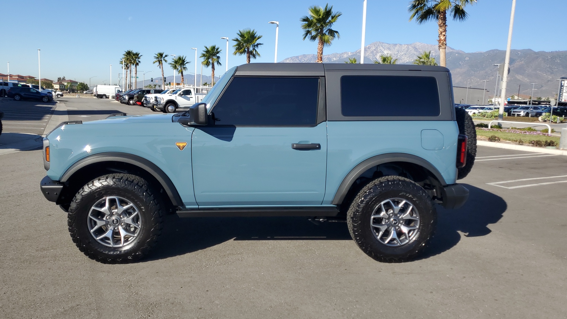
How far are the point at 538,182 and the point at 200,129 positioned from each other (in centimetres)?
744

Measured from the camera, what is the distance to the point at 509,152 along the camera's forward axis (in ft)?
43.6

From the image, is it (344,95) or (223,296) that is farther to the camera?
(344,95)

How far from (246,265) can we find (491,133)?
1608cm

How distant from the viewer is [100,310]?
318 cm

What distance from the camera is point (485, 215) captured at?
604 centimetres

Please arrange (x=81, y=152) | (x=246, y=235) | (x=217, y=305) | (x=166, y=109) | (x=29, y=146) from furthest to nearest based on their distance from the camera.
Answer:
(x=166, y=109), (x=29, y=146), (x=246, y=235), (x=81, y=152), (x=217, y=305)

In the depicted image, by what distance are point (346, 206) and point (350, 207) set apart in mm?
334

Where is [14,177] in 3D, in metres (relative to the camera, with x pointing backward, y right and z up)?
(-7.82, -5.01, -0.33)

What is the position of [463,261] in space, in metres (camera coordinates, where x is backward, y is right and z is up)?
(-4.29, 1.84, -1.04)

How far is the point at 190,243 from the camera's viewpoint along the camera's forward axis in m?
4.66

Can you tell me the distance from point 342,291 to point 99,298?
1.98 meters

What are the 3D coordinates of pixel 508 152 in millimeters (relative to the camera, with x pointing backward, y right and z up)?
(-13352, 7134, 220)

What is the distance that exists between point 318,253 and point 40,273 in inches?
104

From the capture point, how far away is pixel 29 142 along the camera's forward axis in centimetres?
1263

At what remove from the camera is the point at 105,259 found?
13.1 ft

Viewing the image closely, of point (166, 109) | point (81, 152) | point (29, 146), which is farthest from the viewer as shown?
point (166, 109)

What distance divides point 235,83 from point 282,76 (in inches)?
18.1

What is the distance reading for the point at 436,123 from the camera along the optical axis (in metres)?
4.16

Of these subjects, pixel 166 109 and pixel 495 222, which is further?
pixel 166 109

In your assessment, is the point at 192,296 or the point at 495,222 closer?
the point at 192,296

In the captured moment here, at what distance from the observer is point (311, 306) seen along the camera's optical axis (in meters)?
3.30

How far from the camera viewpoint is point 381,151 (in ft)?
13.4
